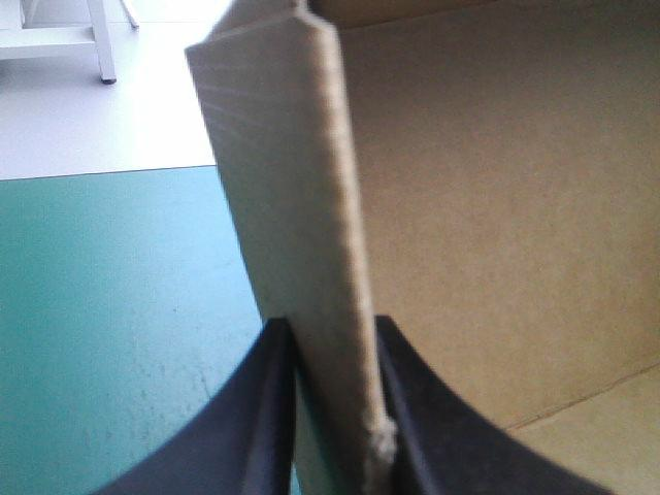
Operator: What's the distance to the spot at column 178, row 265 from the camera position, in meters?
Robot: Looks like 0.479 meters.
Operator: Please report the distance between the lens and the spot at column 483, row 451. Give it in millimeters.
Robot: The camera is 66 millimeters from the spot at column 483, row 451.
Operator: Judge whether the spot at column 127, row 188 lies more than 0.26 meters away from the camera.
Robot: yes
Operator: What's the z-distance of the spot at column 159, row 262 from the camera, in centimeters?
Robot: It's about 47.6 centimeters away.
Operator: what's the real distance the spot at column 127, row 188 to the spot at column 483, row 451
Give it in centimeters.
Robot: They're about 51.1 centimeters apart.
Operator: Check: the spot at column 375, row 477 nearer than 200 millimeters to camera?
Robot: yes
